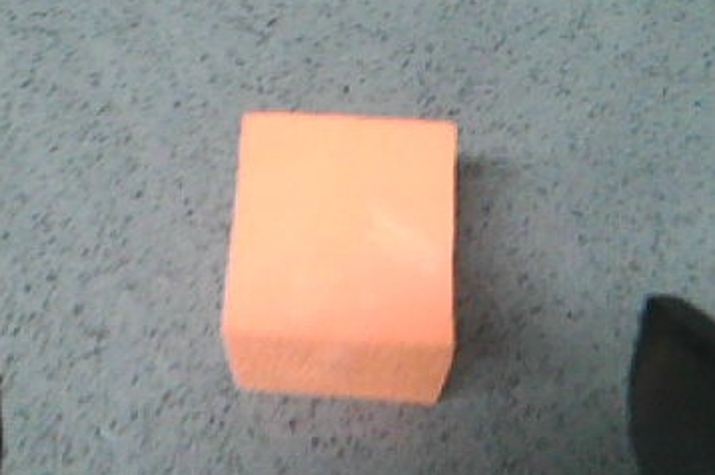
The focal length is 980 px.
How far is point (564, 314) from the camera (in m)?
0.306
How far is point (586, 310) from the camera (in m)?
0.307
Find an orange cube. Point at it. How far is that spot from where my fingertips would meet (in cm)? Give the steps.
Where the fingertips would meet: at (336, 380), depth ≈ 11.7 cm
Orange cube: at (342, 244), depth ≈ 25.4 cm
Ahead = object depth - fingertip depth = 25.4 - 11.7 = 13.7 cm
Right of the fingertips ≈ 0.5 cm
Down from the fingertips ≈ 0.3 cm
Distance = √(ahead² + right² + down²) = √(13.7² + 0.5² + 0.3²) = 13.7 cm
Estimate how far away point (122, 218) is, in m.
0.325
